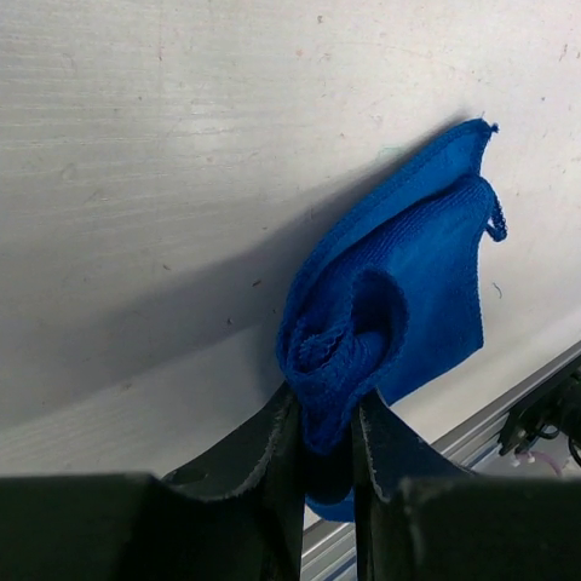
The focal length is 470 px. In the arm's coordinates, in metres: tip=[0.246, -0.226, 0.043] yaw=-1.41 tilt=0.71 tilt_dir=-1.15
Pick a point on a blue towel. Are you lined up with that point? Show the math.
Blue towel: at (381, 314)
Spot straight below the gripper: (272, 314)
Gap right in the image ≈ 0.021 m
Gap up in the image ≈ 0.013 m
Image right, in the arm's axes = (cos(yaw), sin(yaw)) = (cos(-1.41), sin(-1.41)) = (0.160, -0.987)
Image up, in the arm's axes = (-sin(yaw), cos(yaw)) = (0.987, 0.160)
Move = gap right * image right + gap up * image up = 0.021 * (0.160, -0.987) + 0.013 * (0.987, 0.160) = (0.016, -0.019) m
Target = tip + move = (0.246, -0.226) + (0.016, -0.019) = (0.262, -0.245) m
Length of the move = sqrt(0.016^2 + (-0.019)^2) = 0.025 m
Lined up (within 0.02 m)? 0.025 >= 0.02, so no
